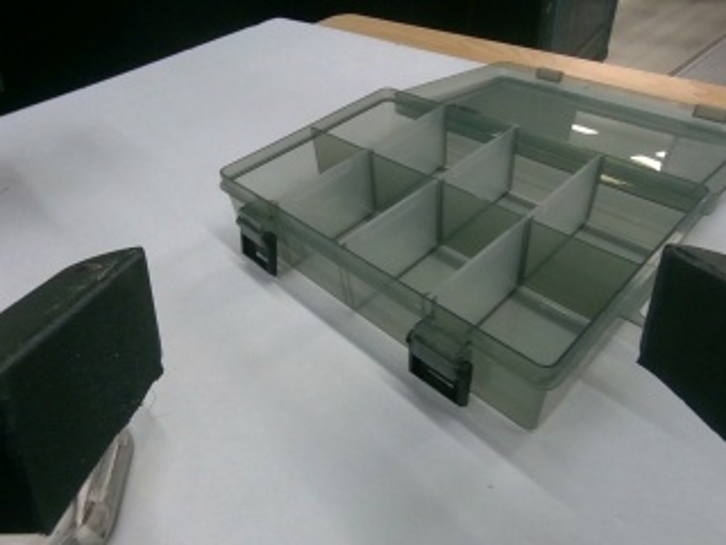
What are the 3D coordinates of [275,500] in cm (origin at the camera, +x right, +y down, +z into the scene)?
(-3.0, 7.9, 16.9)

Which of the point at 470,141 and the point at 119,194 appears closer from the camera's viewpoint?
the point at 470,141

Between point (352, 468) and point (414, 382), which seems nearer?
point (352, 468)

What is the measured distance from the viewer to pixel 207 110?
429 mm

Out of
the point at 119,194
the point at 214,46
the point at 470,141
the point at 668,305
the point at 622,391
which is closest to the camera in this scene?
the point at 668,305

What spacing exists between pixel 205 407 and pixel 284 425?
0.036m

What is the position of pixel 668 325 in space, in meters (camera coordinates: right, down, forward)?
(0.050, 0.009, 0.080)

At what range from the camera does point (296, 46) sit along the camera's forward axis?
0.531 metres

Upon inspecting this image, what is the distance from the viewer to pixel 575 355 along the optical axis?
0.157 m

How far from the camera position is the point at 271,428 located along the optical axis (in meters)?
0.190

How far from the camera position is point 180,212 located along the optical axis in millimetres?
312

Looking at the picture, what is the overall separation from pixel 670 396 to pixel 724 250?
0.098m

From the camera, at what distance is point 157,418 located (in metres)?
0.199

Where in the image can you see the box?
[486,228]

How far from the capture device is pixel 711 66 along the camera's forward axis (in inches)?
76.29

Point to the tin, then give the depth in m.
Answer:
[94,500], 0.164 m

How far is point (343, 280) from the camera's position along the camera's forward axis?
0.713 ft

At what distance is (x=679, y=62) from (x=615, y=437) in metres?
2.382

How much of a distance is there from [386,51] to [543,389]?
42.2 centimetres
